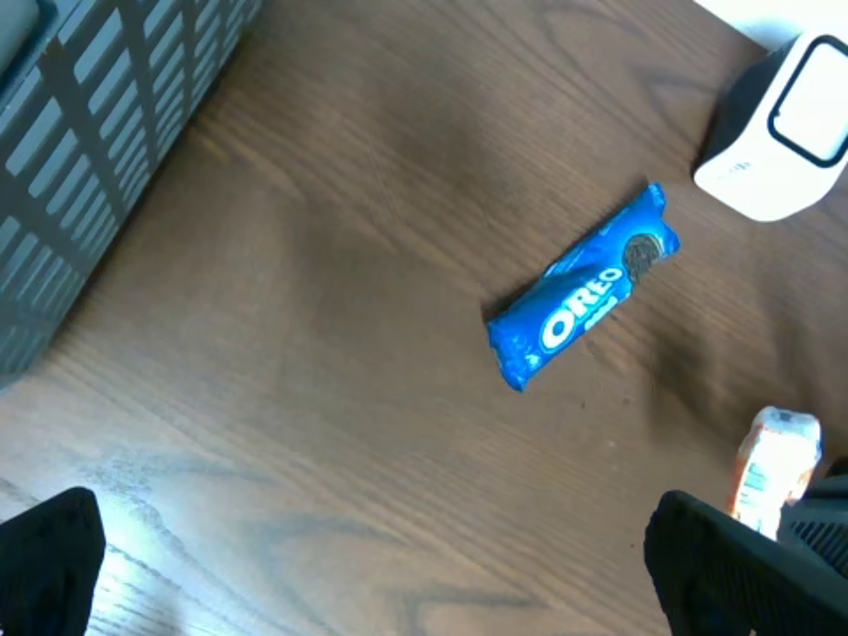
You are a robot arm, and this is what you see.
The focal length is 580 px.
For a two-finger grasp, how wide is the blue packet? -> 55 millimetres.
